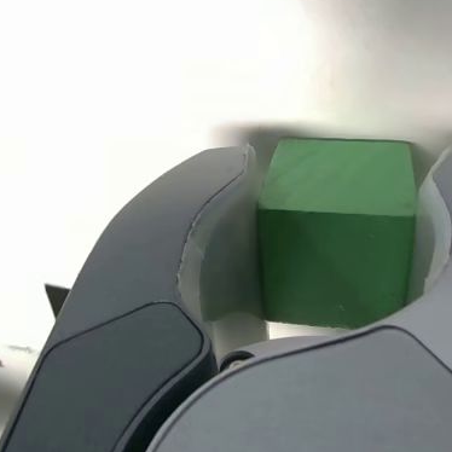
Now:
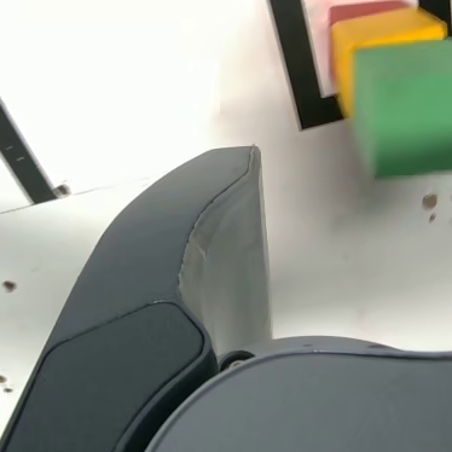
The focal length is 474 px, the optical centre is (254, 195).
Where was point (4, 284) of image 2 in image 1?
out of view
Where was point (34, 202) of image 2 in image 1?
hidden
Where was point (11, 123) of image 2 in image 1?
hidden
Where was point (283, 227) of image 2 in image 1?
out of view
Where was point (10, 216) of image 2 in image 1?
hidden
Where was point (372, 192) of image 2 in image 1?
out of view
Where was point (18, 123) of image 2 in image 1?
hidden
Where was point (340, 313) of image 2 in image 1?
out of view
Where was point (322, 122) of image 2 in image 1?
out of view
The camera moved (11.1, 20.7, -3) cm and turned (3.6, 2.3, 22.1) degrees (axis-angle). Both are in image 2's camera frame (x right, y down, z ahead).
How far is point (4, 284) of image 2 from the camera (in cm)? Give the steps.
Match in image 1: out of view, so can't triangulate
Depth ≈ 36.0 cm
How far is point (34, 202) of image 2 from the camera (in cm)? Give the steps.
Match in image 1: hidden, so can't triangulate
Depth ≈ 32.2 cm
